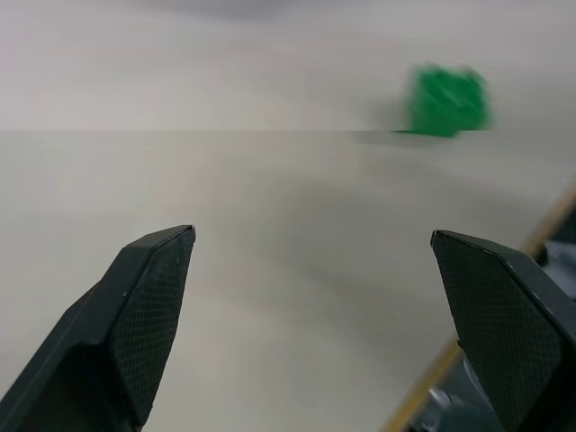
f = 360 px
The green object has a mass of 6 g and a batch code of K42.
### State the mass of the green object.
6 g

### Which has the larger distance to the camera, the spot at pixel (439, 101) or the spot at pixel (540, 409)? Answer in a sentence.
From the camera's viewpoint, the farther of the spot at pixel (439, 101) and the spot at pixel (540, 409) is the spot at pixel (439, 101).

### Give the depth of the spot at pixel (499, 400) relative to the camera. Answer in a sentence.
In this image, the depth of the spot at pixel (499, 400) is roughly 68 mm.

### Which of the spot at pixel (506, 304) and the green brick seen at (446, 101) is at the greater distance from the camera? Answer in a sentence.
Of the pair the spot at pixel (506, 304) and the green brick seen at (446, 101), the one farther out is the green brick seen at (446, 101).

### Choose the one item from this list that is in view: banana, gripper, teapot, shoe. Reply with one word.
Gripper

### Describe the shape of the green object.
Small and blocky

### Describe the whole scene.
Two black gripper fingers reach in from the bottom corners over a pale, blurry surface. A small green block-like object lies near the upper right. A tan edge runs diagonally across the lower right, with a darker area beyond it.

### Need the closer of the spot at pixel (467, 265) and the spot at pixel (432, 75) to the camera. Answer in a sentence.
Between the spot at pixel (467, 265) and the spot at pixel (432, 75), the lens is nearest to the spot at pixel (467, 265).

